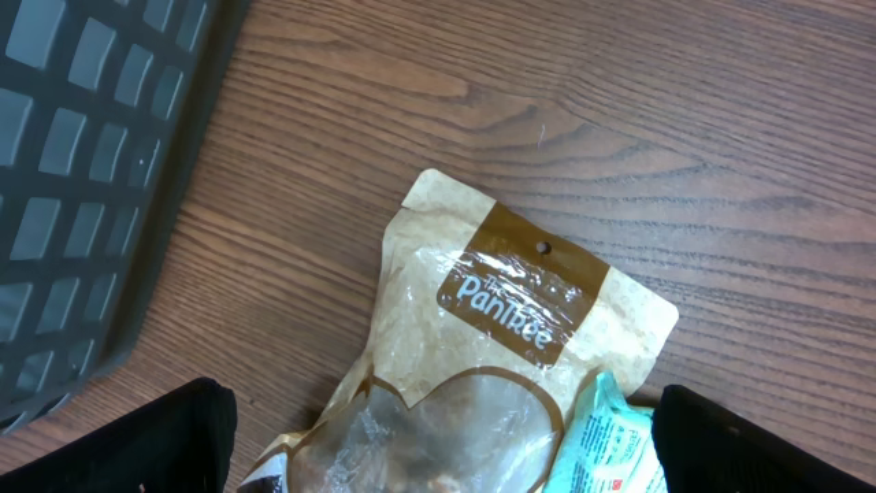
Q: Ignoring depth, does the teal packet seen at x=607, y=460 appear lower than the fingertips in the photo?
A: yes
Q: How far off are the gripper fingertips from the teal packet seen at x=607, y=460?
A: ~149 millimetres
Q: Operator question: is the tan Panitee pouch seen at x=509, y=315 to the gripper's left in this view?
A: no
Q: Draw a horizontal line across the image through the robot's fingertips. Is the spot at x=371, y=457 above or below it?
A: below
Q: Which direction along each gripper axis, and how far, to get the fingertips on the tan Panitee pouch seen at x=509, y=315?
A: right by 36 millimetres, down by 57 millimetres and forward by 114 millimetres
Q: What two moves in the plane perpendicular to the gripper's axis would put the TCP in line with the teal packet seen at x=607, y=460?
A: right by 78 millimetres and down by 107 millimetres
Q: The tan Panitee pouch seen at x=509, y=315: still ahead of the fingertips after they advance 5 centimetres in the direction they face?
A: yes
